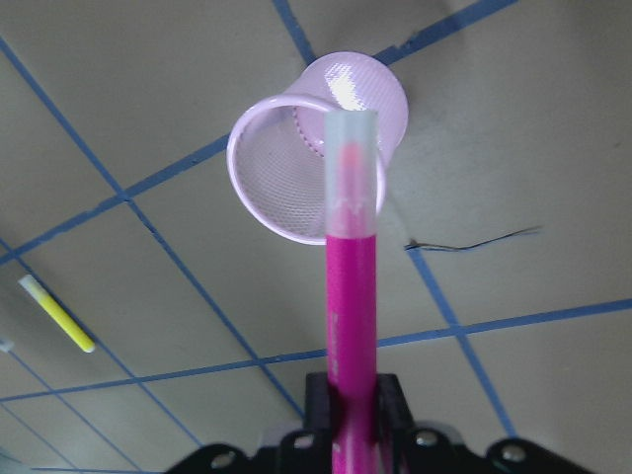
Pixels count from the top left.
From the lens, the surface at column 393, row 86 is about 11.5 inches away.
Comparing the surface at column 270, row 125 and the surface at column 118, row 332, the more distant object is the surface at column 118, row 332.
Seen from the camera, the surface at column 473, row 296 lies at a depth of 15.1 inches.
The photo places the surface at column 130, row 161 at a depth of 16.5 inches.
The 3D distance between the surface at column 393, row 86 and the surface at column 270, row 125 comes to 3.3 inches.
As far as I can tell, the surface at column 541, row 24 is 10.1 inches from the camera.
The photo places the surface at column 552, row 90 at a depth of 10.8 inches.
